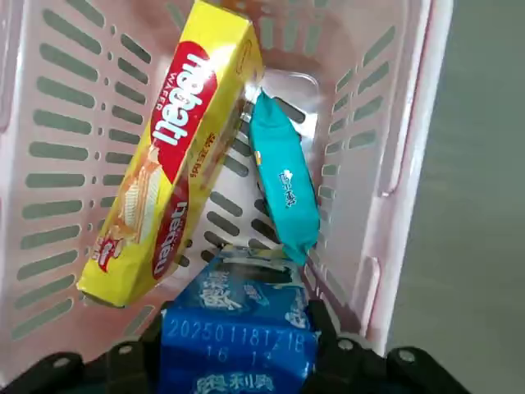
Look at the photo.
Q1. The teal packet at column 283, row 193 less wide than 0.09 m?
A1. yes

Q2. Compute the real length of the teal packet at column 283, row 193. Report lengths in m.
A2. 0.131

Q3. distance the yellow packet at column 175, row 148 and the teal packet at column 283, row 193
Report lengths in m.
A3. 0.089

